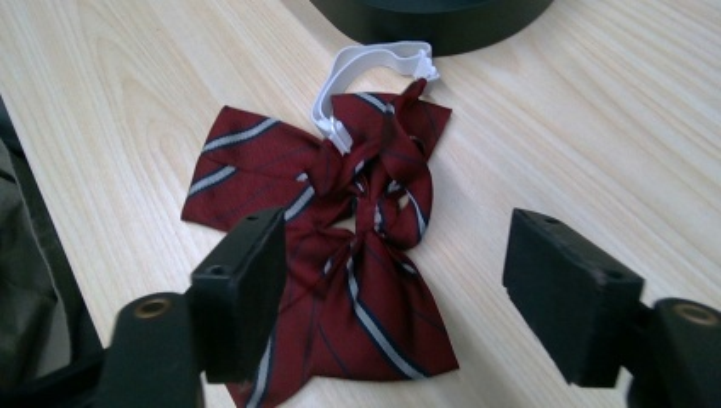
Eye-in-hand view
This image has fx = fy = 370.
Q1. Taking the point at (556, 300) as the reference, how far behind it is the point at (55, 153) in depth?
A1. 13.0 cm

Q2. At what distance from the camera does the point at (703, 157) appear?
A2. 15.8 cm

Q3. What's the camera's distance to the point at (459, 67)?
A3. 18.9 cm

Q4. Distance of the point at (351, 339) from the lens?
A4. 14.5 cm

Q5. Estimate the distance from the camera to the point at (148, 145).
A5. 20.1 cm

